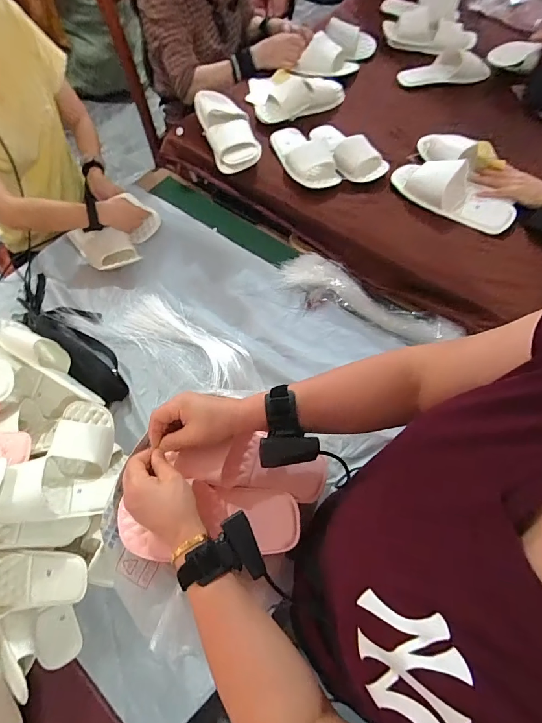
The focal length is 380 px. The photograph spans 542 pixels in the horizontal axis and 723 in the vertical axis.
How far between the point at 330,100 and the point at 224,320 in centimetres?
69.5

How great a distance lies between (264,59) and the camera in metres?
1.22

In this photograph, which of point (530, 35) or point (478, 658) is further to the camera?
point (530, 35)

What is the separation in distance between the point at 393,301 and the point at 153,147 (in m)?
1.19

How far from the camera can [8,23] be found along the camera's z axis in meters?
0.88

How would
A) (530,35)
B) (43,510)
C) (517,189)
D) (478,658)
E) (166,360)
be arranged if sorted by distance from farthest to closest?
(530,35), (517,189), (166,360), (43,510), (478,658)

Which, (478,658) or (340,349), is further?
(340,349)

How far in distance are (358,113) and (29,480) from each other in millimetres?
1161

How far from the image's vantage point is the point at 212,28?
130.5 centimetres

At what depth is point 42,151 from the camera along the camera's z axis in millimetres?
965

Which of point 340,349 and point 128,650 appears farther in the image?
point 340,349

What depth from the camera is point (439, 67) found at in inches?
49.20

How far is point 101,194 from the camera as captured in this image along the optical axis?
1039mm

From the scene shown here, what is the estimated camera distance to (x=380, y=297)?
92.2 cm

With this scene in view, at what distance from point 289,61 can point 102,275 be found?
2.799 feet

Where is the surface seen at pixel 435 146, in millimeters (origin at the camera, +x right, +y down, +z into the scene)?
(378, -499, 1052)

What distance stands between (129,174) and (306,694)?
246.5 centimetres

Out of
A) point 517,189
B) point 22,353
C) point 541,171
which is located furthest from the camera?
point 541,171

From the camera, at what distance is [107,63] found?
2.17m

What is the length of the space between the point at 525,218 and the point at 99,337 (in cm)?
95.4

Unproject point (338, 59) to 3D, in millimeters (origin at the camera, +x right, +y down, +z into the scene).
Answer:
(170, -834, 1230)

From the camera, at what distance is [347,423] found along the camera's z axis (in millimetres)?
467

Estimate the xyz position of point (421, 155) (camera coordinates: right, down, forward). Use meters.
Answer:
(0.346, -0.481, 1.052)
